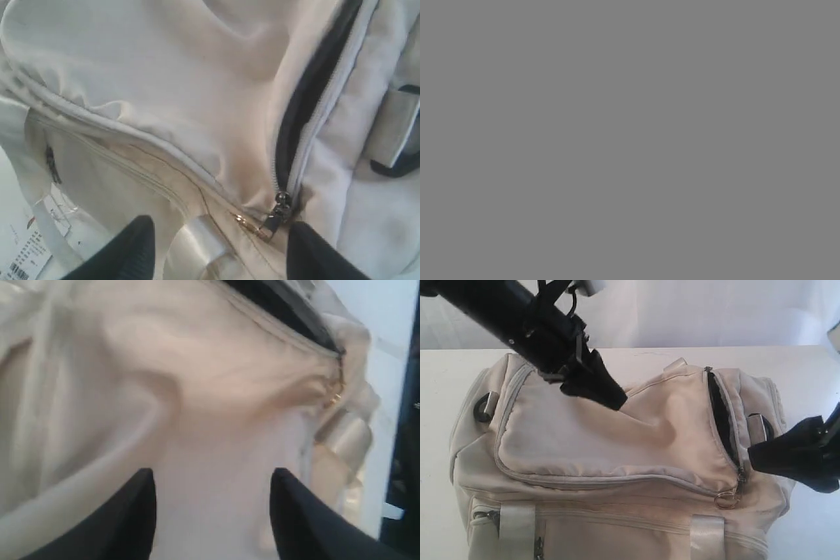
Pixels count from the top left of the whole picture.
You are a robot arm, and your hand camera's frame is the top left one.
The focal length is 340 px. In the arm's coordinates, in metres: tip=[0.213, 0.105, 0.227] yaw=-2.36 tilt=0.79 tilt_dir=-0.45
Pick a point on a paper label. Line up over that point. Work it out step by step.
Paper label: pixel (21, 268)
Going straight down, the gripper lands at: (294, 273)
Gap right in the image ~ -0.318 m
Gap up in the image ~ 0.007 m
Image right, in the arm's axes = (cos(yaw), sin(yaw)) = (cos(-2.36), sin(-2.36)) = (-0.710, -0.704)
Image up, in the arm's axes = (-sin(yaw), cos(yaw)) = (0.704, -0.710)
Move = gap right * image right + gap up * image up = -0.318 * (-0.710, -0.704) + 0.007 * (0.704, -0.710) = (0.231, 0.219) m
New position = tip + move = (0.213, 0.105) + (0.231, 0.219) = (0.444, 0.324) m
Length of the move = sqrt(0.231**2 + 0.219**2) = 0.318 m
Lined up before the move (within 0.02 m)? 0.318 >= 0.02, so no
